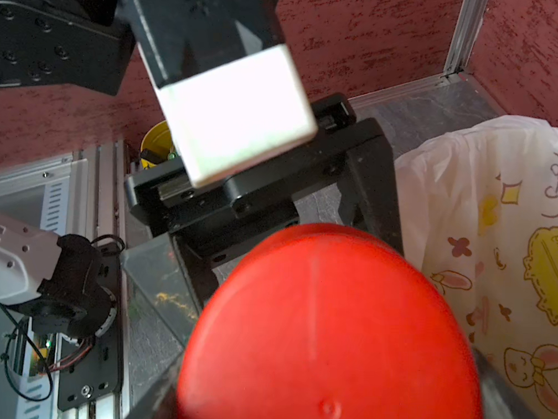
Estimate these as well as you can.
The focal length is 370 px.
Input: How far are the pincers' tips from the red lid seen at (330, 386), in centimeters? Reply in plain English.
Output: The distance separating the red lid seen at (330, 386) from the fingertips is 2.4 cm.
